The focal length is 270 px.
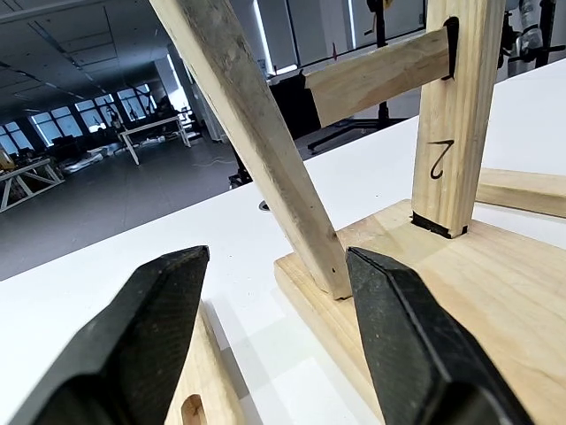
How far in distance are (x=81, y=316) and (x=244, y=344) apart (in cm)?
18.5

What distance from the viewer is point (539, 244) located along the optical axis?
0.16m

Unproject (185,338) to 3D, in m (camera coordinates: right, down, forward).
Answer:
(-0.028, 0.031, 0.078)

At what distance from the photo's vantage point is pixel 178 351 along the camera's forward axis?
0.07 meters

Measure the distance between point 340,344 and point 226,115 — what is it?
0.12m

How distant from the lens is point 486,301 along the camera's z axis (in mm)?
134

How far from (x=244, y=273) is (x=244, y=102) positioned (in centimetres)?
17.6

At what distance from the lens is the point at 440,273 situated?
0.514 ft

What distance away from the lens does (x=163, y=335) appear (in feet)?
0.21

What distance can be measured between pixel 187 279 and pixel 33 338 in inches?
10.91

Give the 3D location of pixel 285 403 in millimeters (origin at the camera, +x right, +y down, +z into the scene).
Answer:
(1, 91, 144)

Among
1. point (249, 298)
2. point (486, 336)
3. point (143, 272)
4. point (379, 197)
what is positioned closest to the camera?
point (143, 272)

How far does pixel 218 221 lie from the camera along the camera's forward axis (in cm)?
36.6

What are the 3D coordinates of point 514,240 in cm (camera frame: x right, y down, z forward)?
(14.2, 0.5, 16.4)

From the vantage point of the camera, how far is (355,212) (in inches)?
11.76

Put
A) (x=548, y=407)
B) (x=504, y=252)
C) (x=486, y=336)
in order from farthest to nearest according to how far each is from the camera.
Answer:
(x=504, y=252)
(x=486, y=336)
(x=548, y=407)

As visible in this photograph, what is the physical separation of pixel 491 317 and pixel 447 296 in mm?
20

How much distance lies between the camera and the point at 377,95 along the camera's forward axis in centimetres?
13.5

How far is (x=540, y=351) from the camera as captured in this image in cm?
10.8

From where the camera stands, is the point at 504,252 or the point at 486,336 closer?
the point at 486,336

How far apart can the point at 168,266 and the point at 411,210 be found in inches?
7.98

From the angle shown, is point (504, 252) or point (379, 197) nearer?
point (504, 252)
